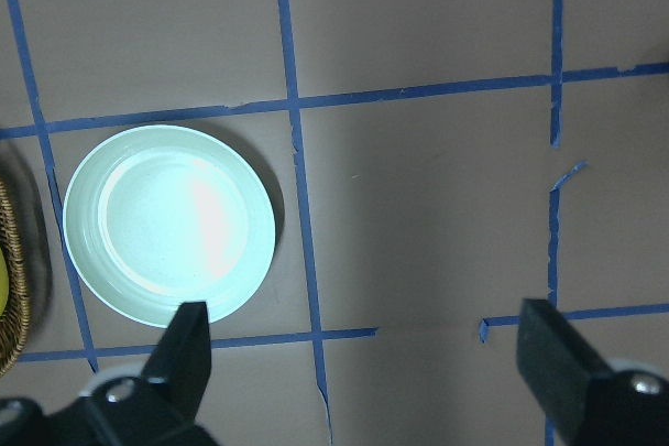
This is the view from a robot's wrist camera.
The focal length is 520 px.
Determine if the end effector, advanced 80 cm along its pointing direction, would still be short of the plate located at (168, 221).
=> Nope
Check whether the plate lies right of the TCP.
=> Nope
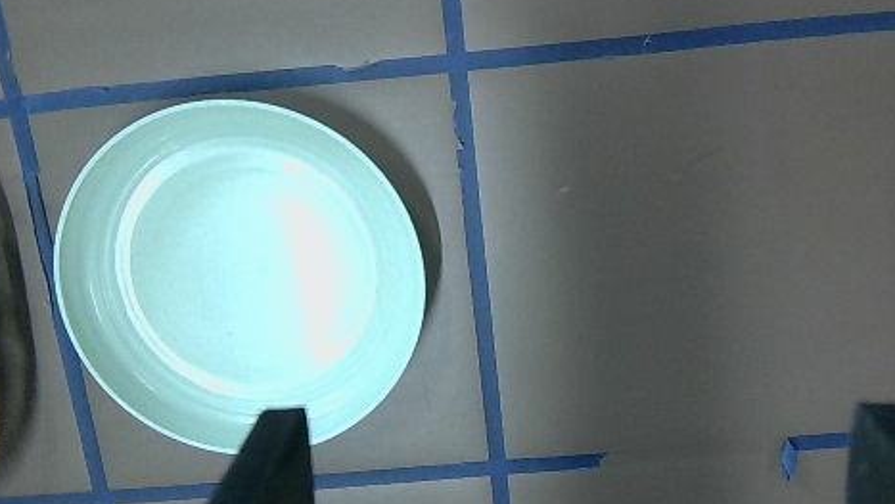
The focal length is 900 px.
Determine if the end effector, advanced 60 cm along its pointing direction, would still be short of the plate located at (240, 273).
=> Nope
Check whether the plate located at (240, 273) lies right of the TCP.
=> Nope
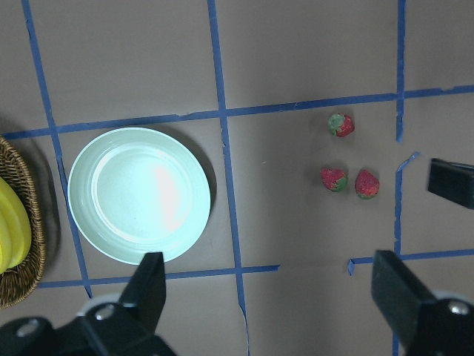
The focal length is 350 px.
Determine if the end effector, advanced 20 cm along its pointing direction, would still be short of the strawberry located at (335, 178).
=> Yep
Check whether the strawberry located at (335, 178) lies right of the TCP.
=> Yep
